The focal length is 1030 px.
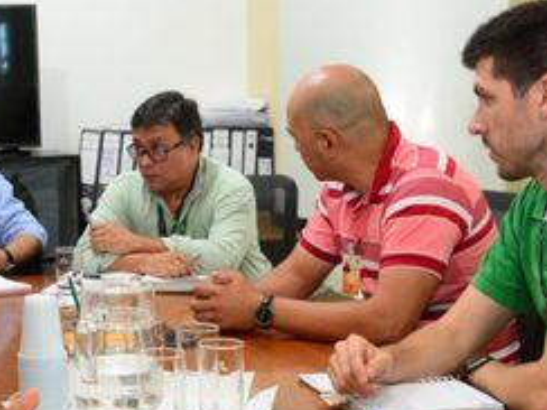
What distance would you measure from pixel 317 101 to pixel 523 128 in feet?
2.41

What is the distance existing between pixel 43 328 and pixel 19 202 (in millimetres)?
2431

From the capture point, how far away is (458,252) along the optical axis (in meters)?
2.56

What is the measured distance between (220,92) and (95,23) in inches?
31.0

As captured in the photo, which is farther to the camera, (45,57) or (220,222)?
(45,57)

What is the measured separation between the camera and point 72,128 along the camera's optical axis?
5356 millimetres

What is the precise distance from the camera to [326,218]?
9.53ft

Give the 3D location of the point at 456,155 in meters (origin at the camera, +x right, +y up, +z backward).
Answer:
(0.64, 0.17, -3.75)

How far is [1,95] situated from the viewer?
16.5ft

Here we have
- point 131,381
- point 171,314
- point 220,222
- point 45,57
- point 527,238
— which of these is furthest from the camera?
point 45,57

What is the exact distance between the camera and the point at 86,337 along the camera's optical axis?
5.10 ft

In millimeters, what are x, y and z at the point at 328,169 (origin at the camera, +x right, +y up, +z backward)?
(142, 94, -2770)

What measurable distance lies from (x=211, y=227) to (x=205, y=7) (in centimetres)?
240

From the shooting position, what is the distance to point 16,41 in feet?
16.5

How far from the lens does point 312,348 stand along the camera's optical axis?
217 cm

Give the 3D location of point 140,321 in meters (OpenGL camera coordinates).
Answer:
(-0.21, -0.18, -1.60)

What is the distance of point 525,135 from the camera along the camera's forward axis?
6.93 ft

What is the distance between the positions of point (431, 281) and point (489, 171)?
4.04 ft

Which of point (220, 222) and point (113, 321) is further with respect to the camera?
point (220, 222)

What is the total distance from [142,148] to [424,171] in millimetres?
1347

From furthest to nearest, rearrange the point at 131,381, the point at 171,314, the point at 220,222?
the point at 220,222 → the point at 171,314 → the point at 131,381

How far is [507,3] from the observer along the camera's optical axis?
343cm

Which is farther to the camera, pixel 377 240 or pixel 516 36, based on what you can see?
pixel 377 240
